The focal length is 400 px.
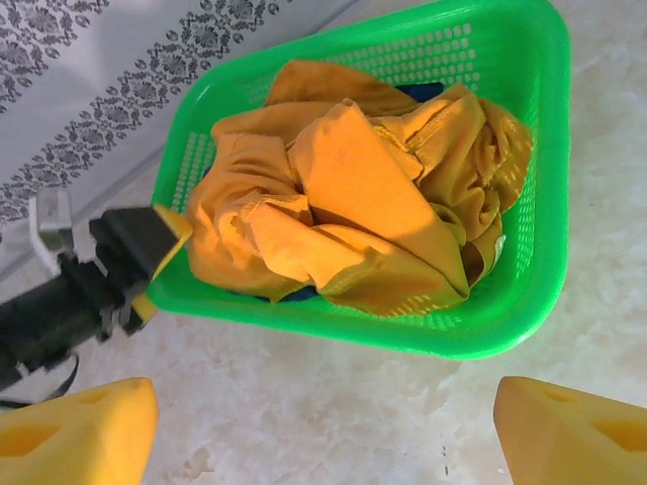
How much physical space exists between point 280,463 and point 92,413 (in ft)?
1.168

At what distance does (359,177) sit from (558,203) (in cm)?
11.5

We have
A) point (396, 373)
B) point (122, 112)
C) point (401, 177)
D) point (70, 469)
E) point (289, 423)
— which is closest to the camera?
point (70, 469)

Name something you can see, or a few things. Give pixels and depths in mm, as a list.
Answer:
- t-shirt [345,193]: 257 mm

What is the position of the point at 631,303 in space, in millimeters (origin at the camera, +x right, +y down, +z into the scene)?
(216, 40, 276)

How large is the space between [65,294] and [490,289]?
31.9 cm

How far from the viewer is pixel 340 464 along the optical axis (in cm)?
35.1

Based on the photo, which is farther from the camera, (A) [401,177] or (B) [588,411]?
(A) [401,177]

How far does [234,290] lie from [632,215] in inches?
12.61

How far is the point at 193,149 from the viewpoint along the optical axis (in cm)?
42.3

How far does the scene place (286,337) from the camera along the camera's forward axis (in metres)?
0.412

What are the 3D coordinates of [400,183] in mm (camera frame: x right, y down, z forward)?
(49, -40, 253)

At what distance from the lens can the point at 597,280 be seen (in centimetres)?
29.0

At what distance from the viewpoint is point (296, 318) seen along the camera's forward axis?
287mm

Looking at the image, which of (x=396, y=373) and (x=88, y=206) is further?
(x=88, y=206)

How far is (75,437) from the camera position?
6.5 cm

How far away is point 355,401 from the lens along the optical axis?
0.358 m

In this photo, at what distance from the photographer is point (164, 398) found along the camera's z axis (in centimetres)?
47.7
